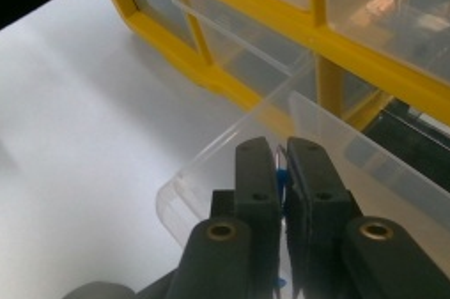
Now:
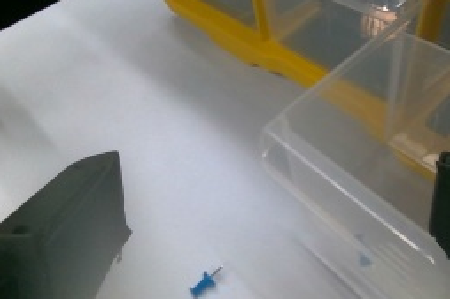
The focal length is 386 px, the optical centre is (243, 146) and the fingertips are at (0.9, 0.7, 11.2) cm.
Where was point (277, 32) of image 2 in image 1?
[219, 58]
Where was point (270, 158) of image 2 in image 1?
[163, 214]
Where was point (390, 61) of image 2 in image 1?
[290, 111]
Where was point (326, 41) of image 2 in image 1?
[258, 73]
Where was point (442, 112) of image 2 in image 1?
[350, 151]
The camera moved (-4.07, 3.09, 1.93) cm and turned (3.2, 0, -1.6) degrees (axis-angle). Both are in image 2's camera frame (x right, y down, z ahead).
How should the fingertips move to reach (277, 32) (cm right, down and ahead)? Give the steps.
Match in image 1: (219, 58)
Lens distortion: small
Corrected for the turn = (219, 58) rotated by (-3.2, 0, 1.6) degrees = (221, 80)
Shift in x = 221 - 277 = -56 px
Pixels from centre = 221 - 243 = -22 px
Depth = (focal length · move right - pixels from centre · move ahead) / shift = (386 · (-4.07) - (-22) · 1.93) / (-56) = (-1571.02 - (-42.46)) / (-56) = -1528.56 / (-56) = 27.3 cm
Right of the camera = (x - centre x) · depth / focal length = (277 - 243) · 27.3 / 386 = 2.4 cm
Down from the camera = (y - centre y) · depth / focal length = (32 - 146) · 27.3 / 386 = -8.1 cm
Offset = (right, down, depth) - fingertips = (2.4, -8.1, 27.3) - (0.9, 0.7, 11.2) = (1.5, -8.8, 16.1) cm
Between the fingers? no
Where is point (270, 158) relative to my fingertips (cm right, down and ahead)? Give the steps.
Match in image 1: (163, 214)
Lens distortion: small
Corrected for the turn = (163, 214) rotated by (-3.2, 0, 1.6) degrees = (160, 234)
Shift in x = 160 - 270 = -110 px
Pixels from centre = 160 - 243 = -83 px
Depth = (focal length · move right - pixels from centre · move ahead) / shift = (386 · (-4.07) - (-83) · 1.93) / (-110) = (-1571.02 - (-160.19)) / (-110) = -1410.83 / (-110) = 12.8 cm
Right of the camera = (x - centre x) · depth / focal length = (270 - 243) · 12.8 / 386 = 0.9 cm
Down from the camera = (y - centre y) · depth / focal length = (158 - 146) · 12.8 / 386 = 0.4 cm
Offset = (right, down, depth) - fingertips = (0.9, 0.4, 12.8) - (0.9, 0.7, 11.2) = (0.0, -0.3, 1.6) cm
Between the fingers? no
